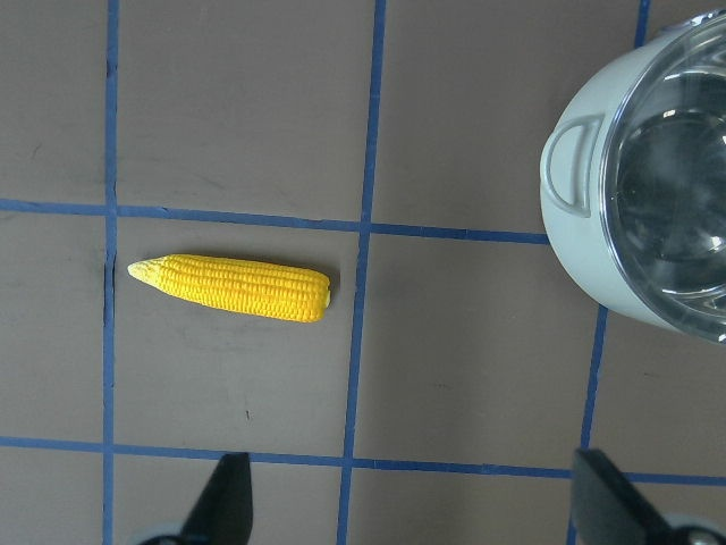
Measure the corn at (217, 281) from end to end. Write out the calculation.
Physical size ~ 18.6 cm
Edges: (128, 268), (329, 299)
Apparent size = sqrt((329 - 128)**2 + (299 - 268)**2) = 203 px
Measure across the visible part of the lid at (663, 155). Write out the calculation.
Physical size ~ 18.8 cm
Edges: (663, 50), (663, 318)
Apparent size = 318 - 50 = 268 px
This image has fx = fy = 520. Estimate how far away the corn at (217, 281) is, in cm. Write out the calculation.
Distance from the camera = focal length * physical size / apparent size = 520 * 18.6 / 203 = 47.6 cm
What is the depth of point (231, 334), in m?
0.514
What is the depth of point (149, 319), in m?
0.511
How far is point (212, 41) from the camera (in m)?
0.479
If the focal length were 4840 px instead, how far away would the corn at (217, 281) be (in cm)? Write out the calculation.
Distance from the camera = focal length * physical size / apparent size = 4840 * 18.6 / 203 = 443.5 cm
